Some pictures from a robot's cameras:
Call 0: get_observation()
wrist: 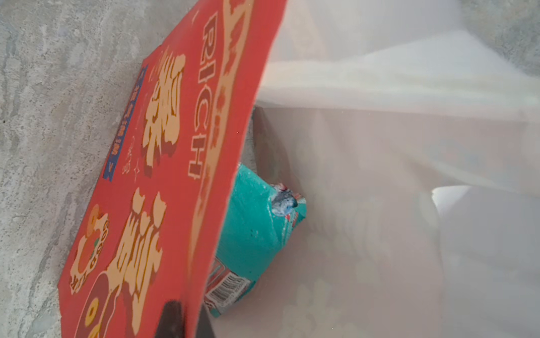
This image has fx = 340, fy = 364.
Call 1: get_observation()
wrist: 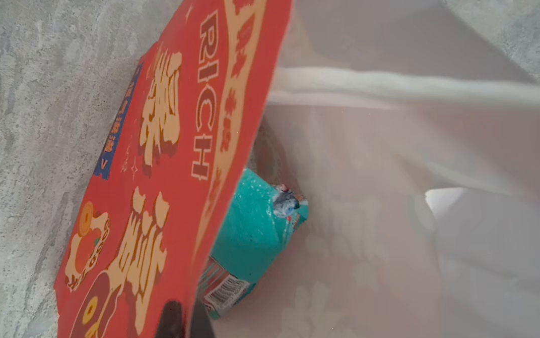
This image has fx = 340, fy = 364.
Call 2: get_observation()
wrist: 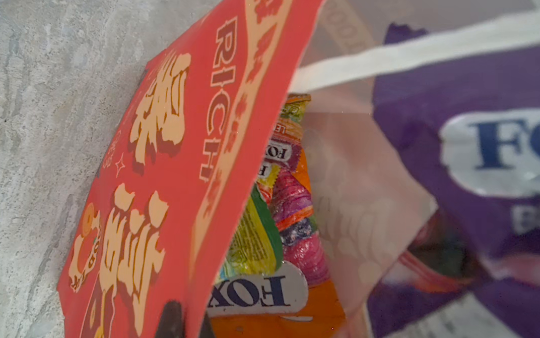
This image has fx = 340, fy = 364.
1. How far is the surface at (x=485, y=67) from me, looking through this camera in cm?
7.9 cm
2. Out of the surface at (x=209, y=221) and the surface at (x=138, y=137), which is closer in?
the surface at (x=209, y=221)
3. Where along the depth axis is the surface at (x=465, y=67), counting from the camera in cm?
8.0 cm
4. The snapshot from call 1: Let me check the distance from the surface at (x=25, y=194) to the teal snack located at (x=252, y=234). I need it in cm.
19.5 cm
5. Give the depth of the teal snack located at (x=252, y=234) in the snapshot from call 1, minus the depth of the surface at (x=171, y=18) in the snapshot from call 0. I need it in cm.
-8.5 cm
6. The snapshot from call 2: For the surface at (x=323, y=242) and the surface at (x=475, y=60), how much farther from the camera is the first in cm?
18.0 cm
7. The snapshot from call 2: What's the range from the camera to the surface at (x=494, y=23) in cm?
7.1 cm
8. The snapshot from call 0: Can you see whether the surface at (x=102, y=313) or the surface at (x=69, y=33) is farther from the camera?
the surface at (x=69, y=33)
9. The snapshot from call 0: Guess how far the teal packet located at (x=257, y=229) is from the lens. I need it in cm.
25.5 cm
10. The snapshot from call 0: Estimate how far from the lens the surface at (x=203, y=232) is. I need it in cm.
8.8 cm
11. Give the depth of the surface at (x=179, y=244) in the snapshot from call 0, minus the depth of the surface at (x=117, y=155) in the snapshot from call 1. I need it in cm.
-9.7 cm
